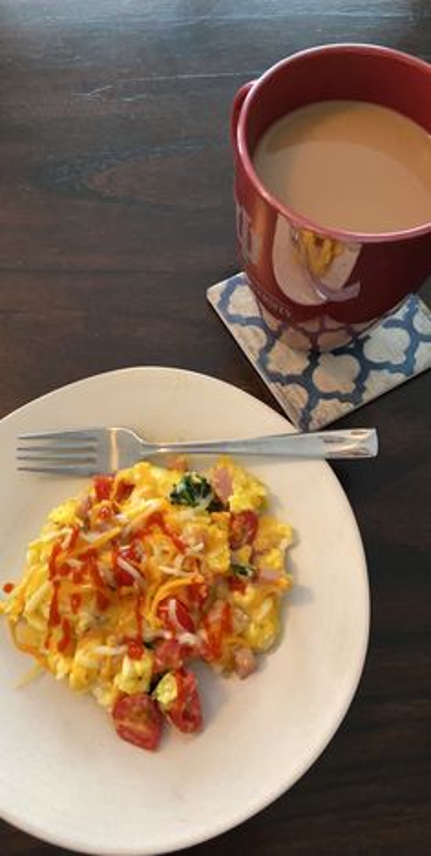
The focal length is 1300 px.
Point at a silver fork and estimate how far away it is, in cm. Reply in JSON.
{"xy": [134, 447], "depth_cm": 69.8}
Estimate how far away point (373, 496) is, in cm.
70.0
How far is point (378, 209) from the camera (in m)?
0.659
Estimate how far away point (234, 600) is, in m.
0.669
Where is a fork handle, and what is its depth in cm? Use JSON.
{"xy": [283, 445], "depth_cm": 68.0}
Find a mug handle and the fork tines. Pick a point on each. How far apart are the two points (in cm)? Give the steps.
Mug handle: at (238, 110), depth: about 65.4 cm
Fork tines: at (57, 450), depth: about 68.8 cm
Difference in the image plane: about 19.7 cm
Depth difference = 68.8 - 65.4 = 3.4 cm
Distance = sqrt(difference in the image plane^2 + depth difference^2) = sqrt(19.7^2 + 3.4^2) = 20.0 cm
